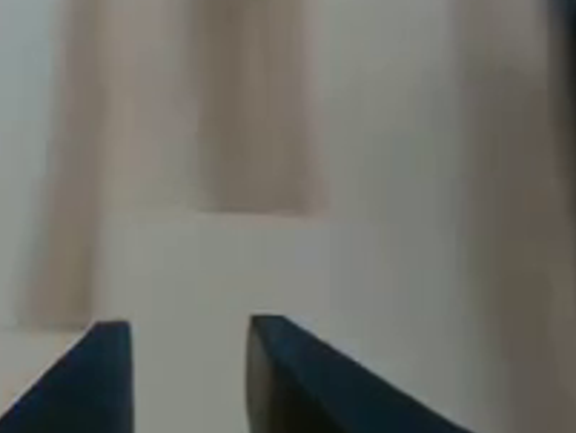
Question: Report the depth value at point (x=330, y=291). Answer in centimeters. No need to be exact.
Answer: 19cm

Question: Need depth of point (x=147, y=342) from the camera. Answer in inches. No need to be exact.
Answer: 7in

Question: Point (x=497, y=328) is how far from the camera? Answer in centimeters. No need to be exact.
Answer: 19cm

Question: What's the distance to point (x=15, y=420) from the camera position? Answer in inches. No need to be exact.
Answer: 3in

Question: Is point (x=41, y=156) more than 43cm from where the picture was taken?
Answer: no

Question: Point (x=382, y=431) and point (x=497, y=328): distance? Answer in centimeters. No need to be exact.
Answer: 12cm

